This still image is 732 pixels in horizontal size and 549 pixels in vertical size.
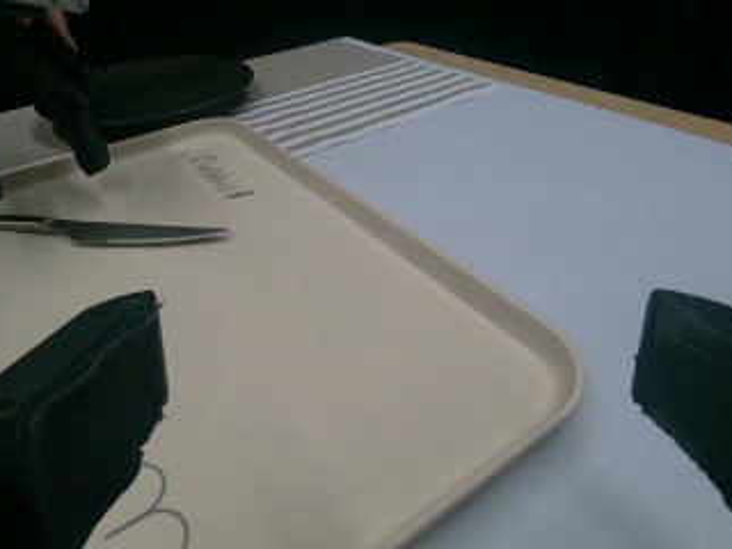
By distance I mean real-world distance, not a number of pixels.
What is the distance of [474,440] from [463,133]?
0.29m

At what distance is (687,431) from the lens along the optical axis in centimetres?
8.2

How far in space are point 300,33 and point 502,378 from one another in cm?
71.4

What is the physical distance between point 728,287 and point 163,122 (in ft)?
1.42

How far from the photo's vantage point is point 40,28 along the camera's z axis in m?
0.29

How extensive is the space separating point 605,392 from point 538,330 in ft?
0.12

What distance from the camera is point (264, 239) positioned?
299mm

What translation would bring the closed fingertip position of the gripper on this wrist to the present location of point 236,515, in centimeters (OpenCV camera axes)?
(-5.0, 7.6, 5.6)

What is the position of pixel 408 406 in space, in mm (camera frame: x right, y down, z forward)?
(17, 53, 202)

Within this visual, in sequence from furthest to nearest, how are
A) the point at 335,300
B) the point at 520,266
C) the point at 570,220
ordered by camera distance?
1. the point at 570,220
2. the point at 520,266
3. the point at 335,300

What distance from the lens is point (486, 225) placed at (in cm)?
30.8

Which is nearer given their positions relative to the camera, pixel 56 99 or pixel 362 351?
pixel 362 351

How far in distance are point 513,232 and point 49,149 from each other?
15.45 inches

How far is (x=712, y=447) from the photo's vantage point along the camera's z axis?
7.7cm

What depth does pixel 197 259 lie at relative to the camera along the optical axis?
0.939ft

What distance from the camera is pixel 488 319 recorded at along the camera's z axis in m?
0.23

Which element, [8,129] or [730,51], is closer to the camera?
[8,129]

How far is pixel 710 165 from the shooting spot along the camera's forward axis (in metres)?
0.36

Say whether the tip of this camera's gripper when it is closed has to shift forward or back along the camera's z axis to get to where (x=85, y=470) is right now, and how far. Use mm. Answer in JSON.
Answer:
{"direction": "back", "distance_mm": 48}

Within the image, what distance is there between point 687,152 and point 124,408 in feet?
1.39

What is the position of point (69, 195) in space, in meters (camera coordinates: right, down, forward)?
(-0.215, -0.057, 0.354)

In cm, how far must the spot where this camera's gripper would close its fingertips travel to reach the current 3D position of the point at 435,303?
13.9

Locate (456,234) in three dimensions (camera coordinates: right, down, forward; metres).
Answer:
(0.054, -0.024, 0.301)

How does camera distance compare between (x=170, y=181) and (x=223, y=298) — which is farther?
(x=170, y=181)

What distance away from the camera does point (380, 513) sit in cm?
16.7

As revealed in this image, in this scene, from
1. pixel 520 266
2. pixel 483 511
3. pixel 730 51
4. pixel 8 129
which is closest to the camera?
pixel 483 511

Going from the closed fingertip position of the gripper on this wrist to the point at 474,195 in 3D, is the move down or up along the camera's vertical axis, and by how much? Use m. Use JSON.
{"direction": "up", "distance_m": 0.060}
